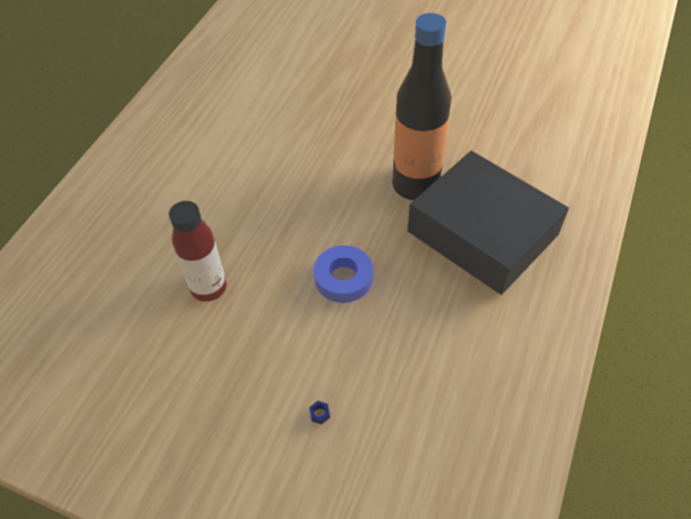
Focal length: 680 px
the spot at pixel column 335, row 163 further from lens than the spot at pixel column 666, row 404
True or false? False.
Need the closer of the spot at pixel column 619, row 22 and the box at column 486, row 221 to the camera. That would be the box at column 486, row 221.
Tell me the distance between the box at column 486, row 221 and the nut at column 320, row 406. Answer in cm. That's roughly 27.3 cm.
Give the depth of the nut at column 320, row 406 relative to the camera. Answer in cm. 67.6 cm from the camera.
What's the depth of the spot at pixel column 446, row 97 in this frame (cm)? 73.0 cm or so.
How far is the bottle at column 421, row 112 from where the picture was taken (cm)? Roughly 72.8 cm.
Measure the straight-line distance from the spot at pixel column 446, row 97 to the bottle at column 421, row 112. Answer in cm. It comes to 3.1 cm.
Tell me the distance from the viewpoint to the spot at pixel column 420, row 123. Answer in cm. Maybe 73.9 cm.
